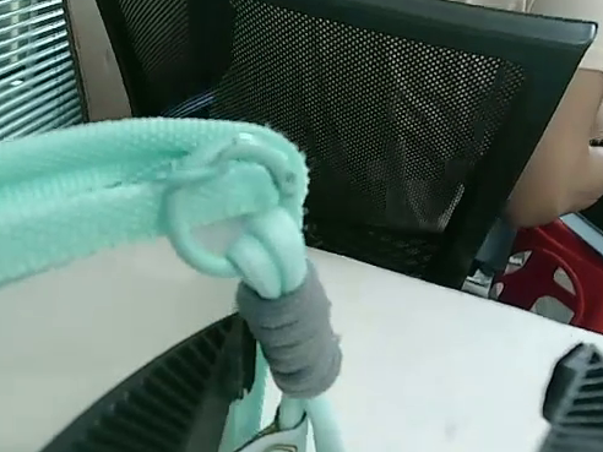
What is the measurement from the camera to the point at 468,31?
0.437m

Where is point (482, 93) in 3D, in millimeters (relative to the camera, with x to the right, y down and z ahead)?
(154, -113, 481)

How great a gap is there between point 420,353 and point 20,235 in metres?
0.329

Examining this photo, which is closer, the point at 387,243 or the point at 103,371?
the point at 103,371

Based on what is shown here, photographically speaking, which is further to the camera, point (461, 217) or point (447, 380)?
point (461, 217)

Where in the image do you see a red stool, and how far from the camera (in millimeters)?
[599,277], 1161 millimeters

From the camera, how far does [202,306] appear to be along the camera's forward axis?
37.3 cm

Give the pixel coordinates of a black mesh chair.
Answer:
(391, 105)

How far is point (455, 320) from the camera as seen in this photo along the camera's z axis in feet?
1.331

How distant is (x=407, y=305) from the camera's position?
1.345 ft

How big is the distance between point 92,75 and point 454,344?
103.1cm

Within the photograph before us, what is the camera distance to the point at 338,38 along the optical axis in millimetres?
477

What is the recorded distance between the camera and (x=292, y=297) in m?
0.113

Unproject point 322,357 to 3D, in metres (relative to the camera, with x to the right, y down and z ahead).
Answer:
(0.005, 0.030, 0.127)

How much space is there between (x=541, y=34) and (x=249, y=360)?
405mm

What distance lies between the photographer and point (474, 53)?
450 mm

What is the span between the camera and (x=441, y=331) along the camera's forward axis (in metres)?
0.394

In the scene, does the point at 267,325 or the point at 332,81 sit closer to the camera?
the point at 267,325

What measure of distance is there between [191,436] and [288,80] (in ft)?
1.549
